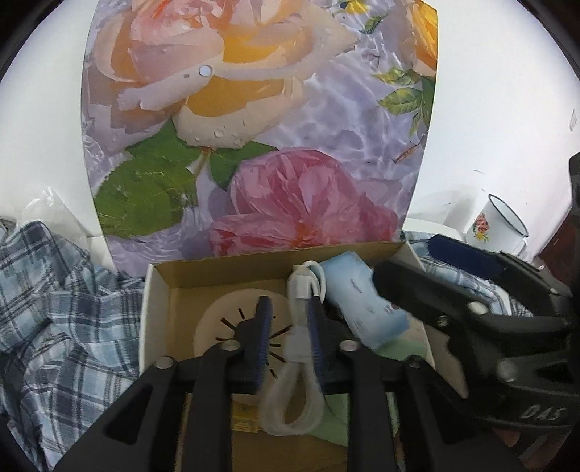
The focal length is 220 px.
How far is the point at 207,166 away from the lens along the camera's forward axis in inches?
5.62

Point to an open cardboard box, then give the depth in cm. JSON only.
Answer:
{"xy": [232, 271], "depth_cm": 17.4}

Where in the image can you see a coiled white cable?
(303, 287)

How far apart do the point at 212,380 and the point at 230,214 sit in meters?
0.130

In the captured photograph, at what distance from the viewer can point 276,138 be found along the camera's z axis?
0.462 feet

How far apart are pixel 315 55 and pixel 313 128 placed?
56 mm

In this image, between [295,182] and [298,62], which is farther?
[295,182]

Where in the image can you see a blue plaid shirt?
(54, 320)

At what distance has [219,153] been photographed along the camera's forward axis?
13.9 cm

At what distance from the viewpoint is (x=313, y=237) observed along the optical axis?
194mm

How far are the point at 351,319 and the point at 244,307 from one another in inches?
2.82

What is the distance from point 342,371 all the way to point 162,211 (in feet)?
0.531

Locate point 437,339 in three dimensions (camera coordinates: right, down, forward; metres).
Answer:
(0.132, 0.086, 0.154)

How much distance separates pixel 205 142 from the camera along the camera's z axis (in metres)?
0.132

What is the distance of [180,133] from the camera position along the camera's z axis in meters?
0.124

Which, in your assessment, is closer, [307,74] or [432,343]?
[307,74]

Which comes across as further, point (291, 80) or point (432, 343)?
point (432, 343)

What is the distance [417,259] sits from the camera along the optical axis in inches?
7.47

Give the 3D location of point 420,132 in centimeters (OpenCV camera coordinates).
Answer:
(11.4, -9.7, 15.1)

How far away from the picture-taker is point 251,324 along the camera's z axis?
0.089 metres
